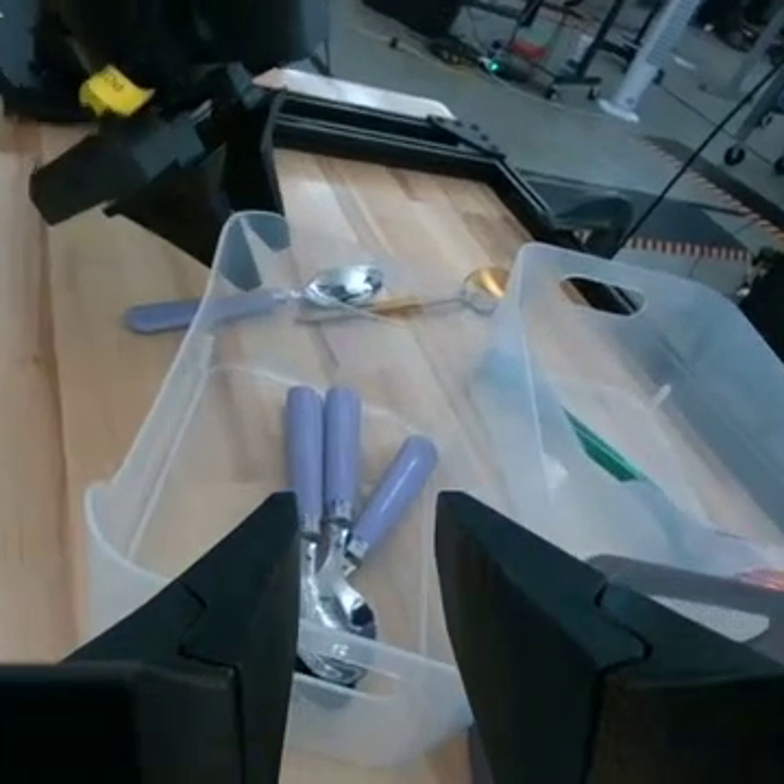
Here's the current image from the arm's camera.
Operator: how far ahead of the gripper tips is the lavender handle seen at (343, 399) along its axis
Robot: around 0.23 m
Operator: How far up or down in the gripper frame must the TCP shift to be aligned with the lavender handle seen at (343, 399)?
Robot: down: 0.07 m
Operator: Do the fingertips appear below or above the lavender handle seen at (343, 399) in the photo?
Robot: below
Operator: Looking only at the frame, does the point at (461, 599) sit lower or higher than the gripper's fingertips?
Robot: lower
